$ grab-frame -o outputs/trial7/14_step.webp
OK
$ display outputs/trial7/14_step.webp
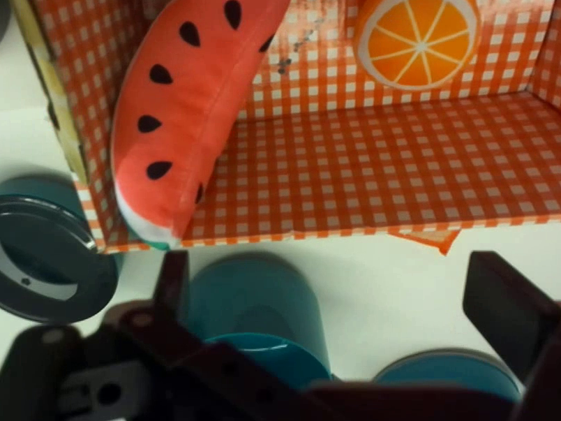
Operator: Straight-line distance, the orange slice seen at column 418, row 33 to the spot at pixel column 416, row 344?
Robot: About 27.4 cm.
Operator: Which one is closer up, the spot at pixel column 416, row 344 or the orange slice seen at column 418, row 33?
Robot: The orange slice seen at column 418, row 33.
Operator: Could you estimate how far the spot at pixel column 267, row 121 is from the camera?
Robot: About 30.4 cm.
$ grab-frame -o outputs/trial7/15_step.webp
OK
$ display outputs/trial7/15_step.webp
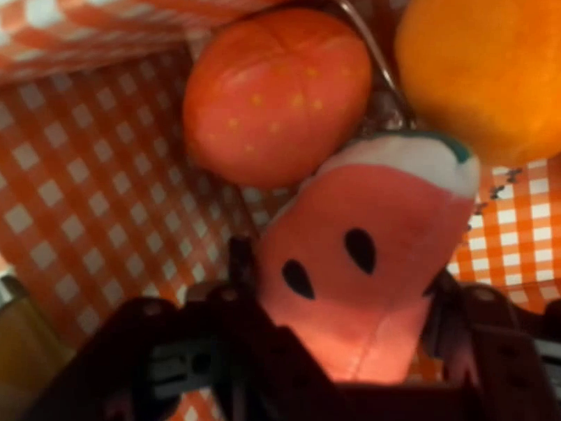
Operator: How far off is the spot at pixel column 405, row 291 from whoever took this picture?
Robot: About 13.1 cm.
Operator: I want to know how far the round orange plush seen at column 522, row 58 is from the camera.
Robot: About 12.2 cm.
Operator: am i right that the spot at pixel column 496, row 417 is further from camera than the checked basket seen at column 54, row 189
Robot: No.
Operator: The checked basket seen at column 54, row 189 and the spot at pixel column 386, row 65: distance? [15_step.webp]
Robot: About 10.0 cm.
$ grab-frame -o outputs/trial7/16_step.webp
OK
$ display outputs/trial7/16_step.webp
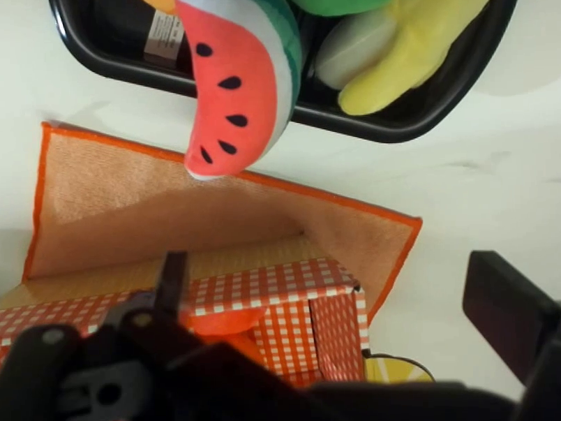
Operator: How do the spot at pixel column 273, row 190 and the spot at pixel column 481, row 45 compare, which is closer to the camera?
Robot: The spot at pixel column 481, row 45.
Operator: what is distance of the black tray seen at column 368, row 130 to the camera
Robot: About 32.5 cm.
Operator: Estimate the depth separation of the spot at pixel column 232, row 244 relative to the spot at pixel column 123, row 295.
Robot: About 6.4 cm.
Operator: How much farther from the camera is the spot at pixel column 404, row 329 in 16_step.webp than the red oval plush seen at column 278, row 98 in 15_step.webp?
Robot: 31.7 cm.
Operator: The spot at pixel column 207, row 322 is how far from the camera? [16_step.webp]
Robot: About 35.4 cm.
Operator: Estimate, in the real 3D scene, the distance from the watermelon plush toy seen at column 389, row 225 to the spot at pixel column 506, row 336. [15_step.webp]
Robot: About 3.4 cm.
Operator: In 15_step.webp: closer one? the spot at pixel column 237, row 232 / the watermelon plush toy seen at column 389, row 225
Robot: The watermelon plush toy seen at column 389, row 225.
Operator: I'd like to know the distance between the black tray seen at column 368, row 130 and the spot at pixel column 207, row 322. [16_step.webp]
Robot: About 16.8 cm.
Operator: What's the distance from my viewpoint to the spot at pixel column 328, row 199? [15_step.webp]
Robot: About 13.3 cm.
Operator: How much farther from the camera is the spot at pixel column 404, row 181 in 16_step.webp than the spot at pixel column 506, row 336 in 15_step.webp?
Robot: 26.5 cm.
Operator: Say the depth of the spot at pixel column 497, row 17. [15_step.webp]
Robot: About 12.1 cm.
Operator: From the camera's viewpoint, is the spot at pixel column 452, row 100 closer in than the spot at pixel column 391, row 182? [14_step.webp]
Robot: No.
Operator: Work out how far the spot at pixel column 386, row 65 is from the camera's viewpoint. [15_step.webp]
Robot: About 15.4 cm.
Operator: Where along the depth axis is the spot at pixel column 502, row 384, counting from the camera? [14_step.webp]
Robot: About 41.9 cm.
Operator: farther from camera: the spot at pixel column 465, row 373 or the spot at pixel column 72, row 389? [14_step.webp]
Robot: The spot at pixel column 465, row 373.
